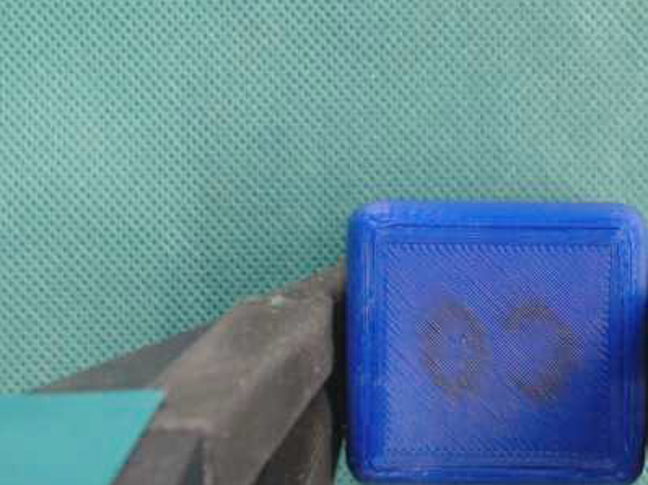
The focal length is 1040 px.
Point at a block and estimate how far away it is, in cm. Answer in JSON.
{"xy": [497, 344], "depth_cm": 13.6}
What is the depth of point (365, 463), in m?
0.137
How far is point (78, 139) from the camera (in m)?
0.163
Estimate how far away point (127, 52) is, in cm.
16.2
